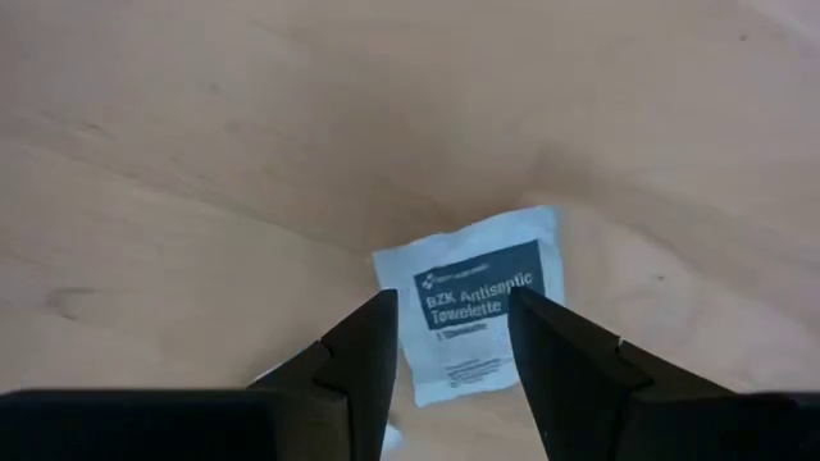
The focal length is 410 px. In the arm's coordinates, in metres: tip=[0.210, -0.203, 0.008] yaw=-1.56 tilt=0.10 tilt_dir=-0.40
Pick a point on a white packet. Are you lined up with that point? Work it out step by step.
White packet: at (454, 273)
Where the gripper would land: (448, 287)
Error right in the picture ≈ 0.001 m
Error up in the picture ≈ 0.004 m
Picture right, in the arm's axes = (cos(yaw), sin(yaw)) = (cos(-1.56), sin(-1.56)) = (0.011, -1.000)
Picture up, in the arm's axes = (-sin(yaw), cos(yaw)) = (1.000, 0.011)
Move = error right · picture right + error up · picture up = 0.001 · (0.011, -1.000) + 0.004 · (1.000, 0.011) = (0.004, -0.001) m
New position = tip + move = (0.210, -0.203) + (0.004, -0.001) = (0.214, -0.204) m
Distance to move = √(0.004² + (-0.001)²) = 0.004 m
Lined up (within 0.02 m)? 0.004 < 0.02, so yes
